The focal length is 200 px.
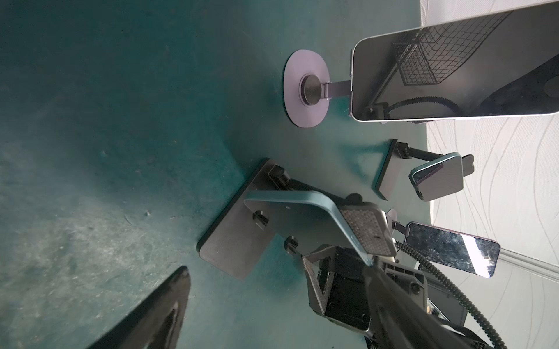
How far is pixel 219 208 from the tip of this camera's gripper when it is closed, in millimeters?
113

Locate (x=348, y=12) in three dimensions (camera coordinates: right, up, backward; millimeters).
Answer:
(98, 196, -266)

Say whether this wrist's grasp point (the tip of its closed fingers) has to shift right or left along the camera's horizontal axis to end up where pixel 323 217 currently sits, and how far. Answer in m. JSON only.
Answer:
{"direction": "right", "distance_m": 0.030}

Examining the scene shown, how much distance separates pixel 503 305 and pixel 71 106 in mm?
1040

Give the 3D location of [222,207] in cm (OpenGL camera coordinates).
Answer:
(-5.4, -3.6, -19.3)

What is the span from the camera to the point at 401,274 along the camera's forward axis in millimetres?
182

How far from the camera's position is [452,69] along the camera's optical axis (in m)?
0.159

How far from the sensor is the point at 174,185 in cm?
16.2

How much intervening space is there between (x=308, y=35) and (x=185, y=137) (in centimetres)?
17.7

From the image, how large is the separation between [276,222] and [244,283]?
10.6cm

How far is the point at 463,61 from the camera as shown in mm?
156

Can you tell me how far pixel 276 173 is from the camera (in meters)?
0.207

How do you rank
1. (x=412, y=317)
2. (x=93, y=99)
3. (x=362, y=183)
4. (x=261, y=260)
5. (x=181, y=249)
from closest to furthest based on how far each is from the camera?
(x=412, y=317) < (x=93, y=99) < (x=181, y=249) < (x=261, y=260) < (x=362, y=183)

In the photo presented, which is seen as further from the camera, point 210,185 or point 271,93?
point 271,93

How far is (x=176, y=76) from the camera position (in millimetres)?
152

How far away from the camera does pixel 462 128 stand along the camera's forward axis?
19.99 inches

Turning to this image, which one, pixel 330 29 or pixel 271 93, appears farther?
pixel 330 29

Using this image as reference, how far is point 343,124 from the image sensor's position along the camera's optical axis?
29.9 centimetres

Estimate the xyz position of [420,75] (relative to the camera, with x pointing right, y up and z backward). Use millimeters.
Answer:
(124, 74, -169)

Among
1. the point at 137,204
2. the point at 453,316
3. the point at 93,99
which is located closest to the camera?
the point at 93,99

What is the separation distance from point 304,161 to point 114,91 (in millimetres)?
197

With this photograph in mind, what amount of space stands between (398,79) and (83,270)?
28.4cm

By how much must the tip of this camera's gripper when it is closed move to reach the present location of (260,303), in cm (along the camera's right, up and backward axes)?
(-2.0, -10.9, -15.4)

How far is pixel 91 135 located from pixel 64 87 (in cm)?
2.8

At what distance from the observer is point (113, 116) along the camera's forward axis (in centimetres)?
13.2

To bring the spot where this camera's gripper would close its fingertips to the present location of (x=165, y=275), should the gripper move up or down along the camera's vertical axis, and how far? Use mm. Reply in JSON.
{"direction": "down", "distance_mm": 37}

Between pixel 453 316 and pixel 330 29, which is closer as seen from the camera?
pixel 330 29
